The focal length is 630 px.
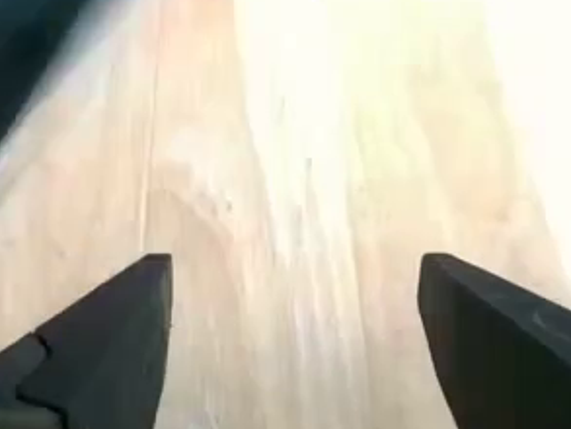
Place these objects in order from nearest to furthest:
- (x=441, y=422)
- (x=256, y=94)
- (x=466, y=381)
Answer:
(x=466, y=381) < (x=441, y=422) < (x=256, y=94)

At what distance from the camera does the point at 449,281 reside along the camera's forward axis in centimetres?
9.8

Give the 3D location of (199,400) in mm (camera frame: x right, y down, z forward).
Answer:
(-15, 33, 114)

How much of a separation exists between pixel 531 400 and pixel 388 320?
1.78 inches

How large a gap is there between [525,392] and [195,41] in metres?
0.104

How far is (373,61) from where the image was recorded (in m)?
0.150

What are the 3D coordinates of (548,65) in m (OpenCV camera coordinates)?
(0.063, -0.036, 0.155)

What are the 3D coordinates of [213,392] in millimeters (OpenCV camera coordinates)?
(-13, 31, 114)

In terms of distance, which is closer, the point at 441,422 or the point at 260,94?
the point at 441,422

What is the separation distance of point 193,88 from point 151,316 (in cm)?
6.9

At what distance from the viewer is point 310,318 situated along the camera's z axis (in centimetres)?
12.2

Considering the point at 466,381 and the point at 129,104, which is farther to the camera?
the point at 129,104

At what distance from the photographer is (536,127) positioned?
14.6 centimetres

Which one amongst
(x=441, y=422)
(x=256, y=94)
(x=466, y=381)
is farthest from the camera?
(x=256, y=94)

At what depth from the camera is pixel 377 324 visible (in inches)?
4.80

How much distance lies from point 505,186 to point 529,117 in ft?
0.066

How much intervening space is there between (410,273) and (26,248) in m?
0.076

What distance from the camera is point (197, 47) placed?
0.146 meters

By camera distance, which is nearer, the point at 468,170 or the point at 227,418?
the point at 227,418

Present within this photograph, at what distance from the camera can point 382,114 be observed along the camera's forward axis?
0.144m

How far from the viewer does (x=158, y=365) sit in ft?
0.315

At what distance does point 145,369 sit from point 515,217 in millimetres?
85

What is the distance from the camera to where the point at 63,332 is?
0.074m
